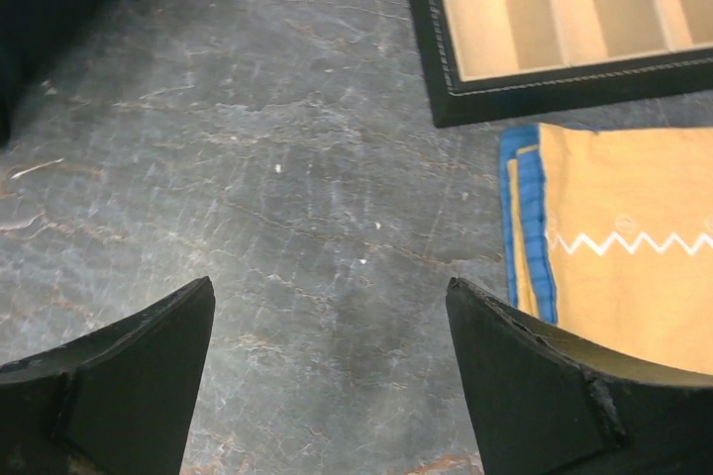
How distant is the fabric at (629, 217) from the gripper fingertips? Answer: 201 mm
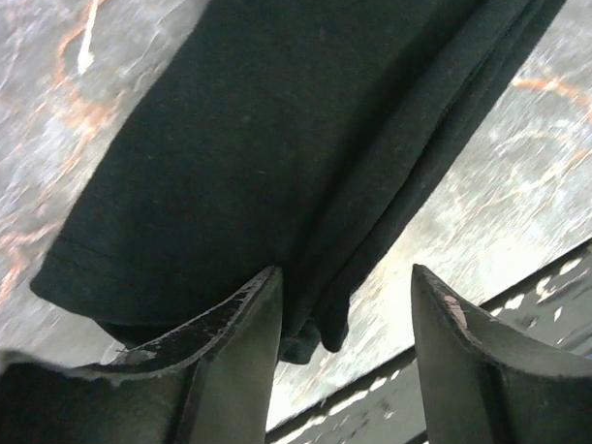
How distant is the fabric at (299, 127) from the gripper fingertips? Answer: 54 mm
